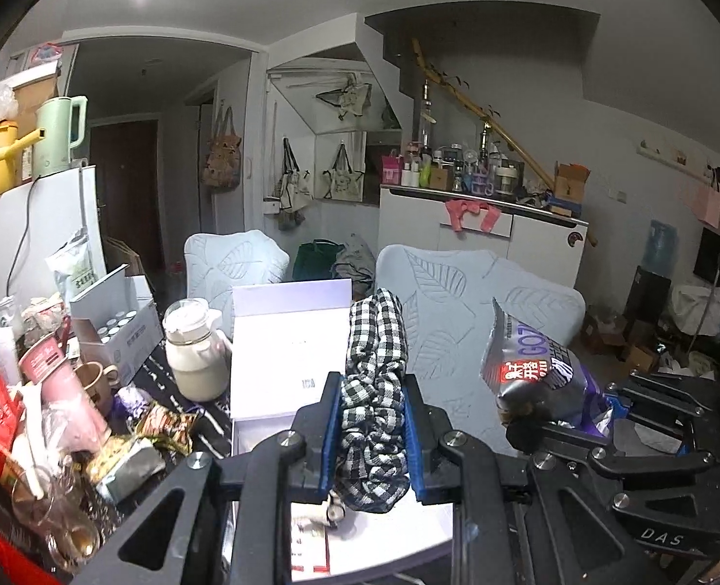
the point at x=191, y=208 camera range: 277.2 cm
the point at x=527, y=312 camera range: 51.9 cm
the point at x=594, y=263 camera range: 190.5 cm
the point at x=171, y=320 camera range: 38.0 cm
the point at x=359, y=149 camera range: 251.6 cm
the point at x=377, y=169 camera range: 254.1 cm
